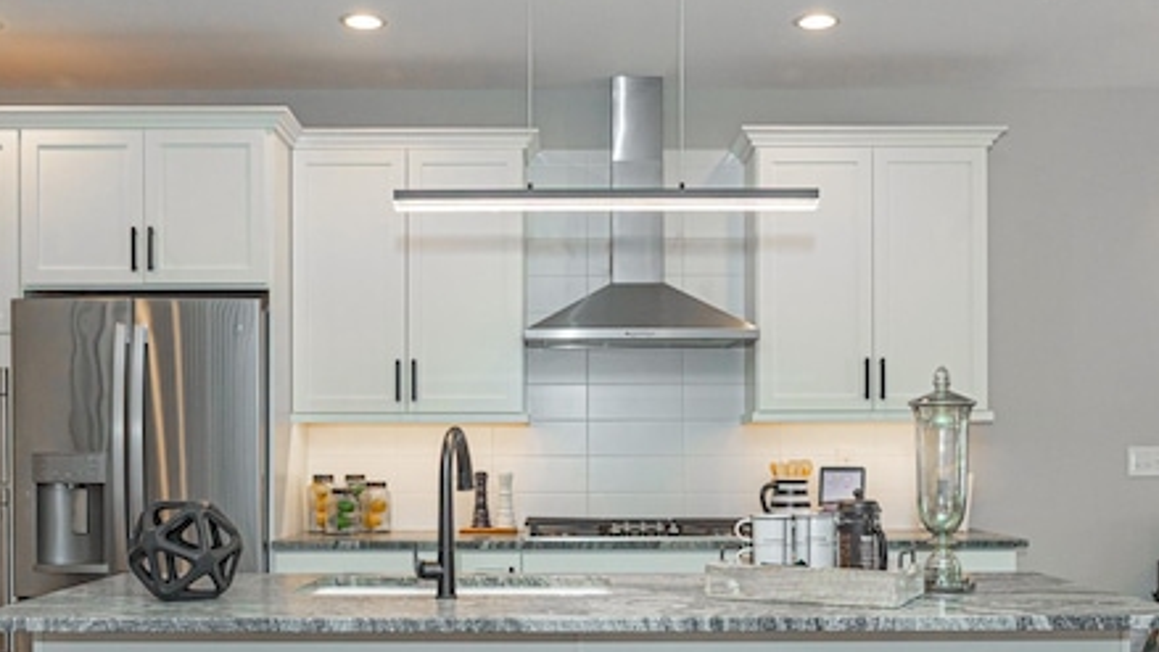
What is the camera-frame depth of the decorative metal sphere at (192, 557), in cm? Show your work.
Edge pixels: (128, 549), (243, 549)
Actual size across the line of sight ≈ 24.4 cm
Apparent size = 243 − 128 = 115 px
Focal length ≈ 1360 px
Distance from the camera = focal length × actual size ÷ apparent size = 1360 × 24.4 ÷ 115 = 288.6 cm
